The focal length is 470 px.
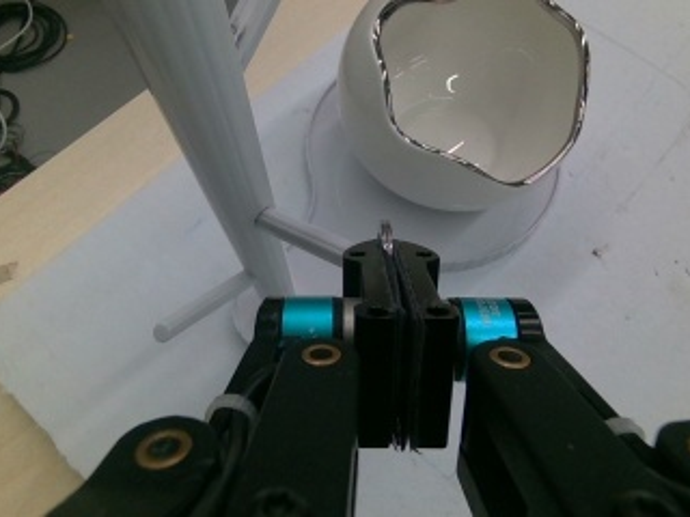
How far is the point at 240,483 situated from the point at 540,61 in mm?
285

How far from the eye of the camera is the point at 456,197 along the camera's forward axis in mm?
237

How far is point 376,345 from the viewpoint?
8.2 cm

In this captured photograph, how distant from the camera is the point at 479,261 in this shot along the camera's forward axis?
11.17 inches

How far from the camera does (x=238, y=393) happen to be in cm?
7.2

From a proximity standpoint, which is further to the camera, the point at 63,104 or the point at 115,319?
the point at 63,104

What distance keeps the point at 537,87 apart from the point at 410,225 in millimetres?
109

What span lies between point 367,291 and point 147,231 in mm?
237

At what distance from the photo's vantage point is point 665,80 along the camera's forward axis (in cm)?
36.0

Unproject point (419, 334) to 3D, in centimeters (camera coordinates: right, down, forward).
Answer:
(1.3, 1.3, 8.1)

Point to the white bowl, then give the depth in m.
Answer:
(471, 102), 0.302 m

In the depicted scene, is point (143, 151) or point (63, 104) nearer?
point (143, 151)

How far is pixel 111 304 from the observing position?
0.269m

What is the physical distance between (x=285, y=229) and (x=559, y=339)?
20.4cm

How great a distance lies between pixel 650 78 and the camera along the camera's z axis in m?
0.360

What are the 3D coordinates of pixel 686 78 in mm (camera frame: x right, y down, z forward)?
(265, -140, 362)

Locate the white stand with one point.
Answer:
(197, 119)

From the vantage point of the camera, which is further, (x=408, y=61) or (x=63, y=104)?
(x=63, y=104)

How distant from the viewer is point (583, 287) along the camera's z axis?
0.946ft

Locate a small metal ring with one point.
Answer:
(387,233)
